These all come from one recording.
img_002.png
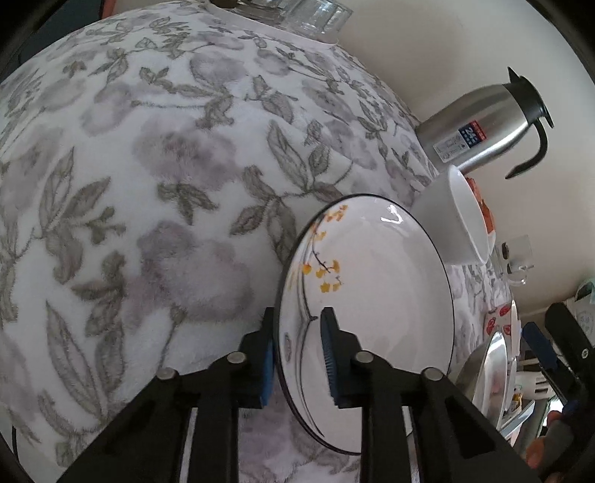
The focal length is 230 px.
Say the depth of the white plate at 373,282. 163 mm
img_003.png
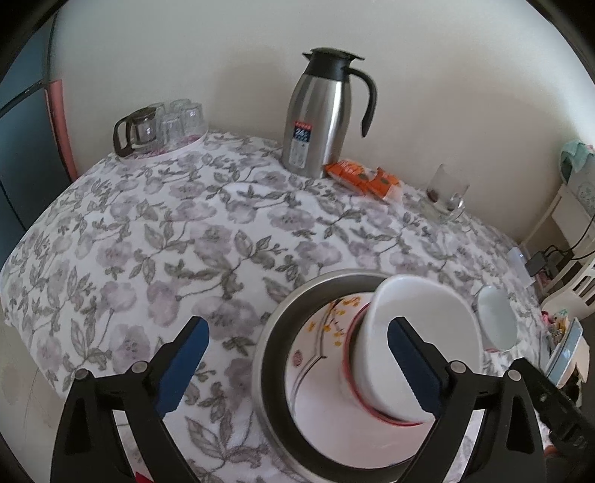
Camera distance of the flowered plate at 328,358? 202 mm
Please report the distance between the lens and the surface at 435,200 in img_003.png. 430 mm
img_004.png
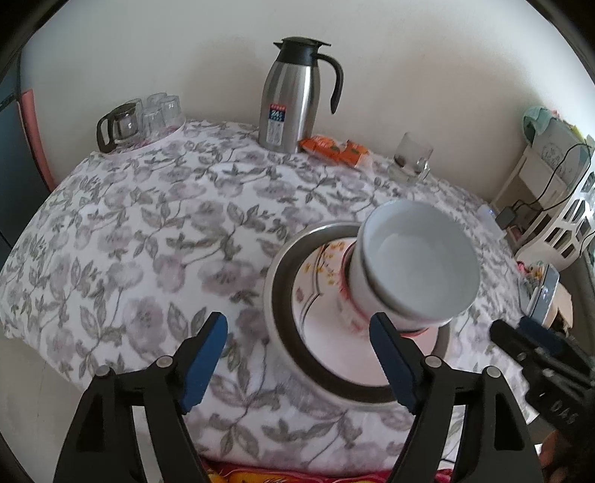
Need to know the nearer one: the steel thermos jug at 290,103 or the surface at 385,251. the surface at 385,251
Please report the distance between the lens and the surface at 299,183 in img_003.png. 449 mm
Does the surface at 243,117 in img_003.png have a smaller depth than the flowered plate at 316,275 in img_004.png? no
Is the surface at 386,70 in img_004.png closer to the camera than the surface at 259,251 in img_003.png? no
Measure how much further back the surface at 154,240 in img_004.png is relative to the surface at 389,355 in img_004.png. 217 mm
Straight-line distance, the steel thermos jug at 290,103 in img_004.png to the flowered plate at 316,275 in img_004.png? 361 mm
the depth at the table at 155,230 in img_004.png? 312 mm
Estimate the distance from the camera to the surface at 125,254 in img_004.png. 276 mm
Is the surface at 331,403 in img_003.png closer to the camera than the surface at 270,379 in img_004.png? yes
